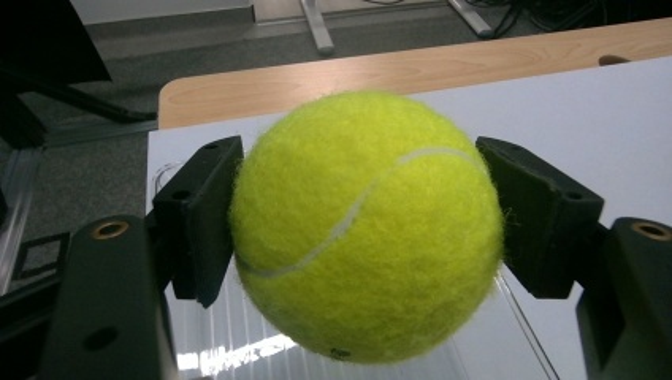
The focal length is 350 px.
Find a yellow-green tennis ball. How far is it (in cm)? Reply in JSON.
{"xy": [366, 214], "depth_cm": 6.9}
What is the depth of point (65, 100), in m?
1.06
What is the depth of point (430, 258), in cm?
7.0
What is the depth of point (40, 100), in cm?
125.7
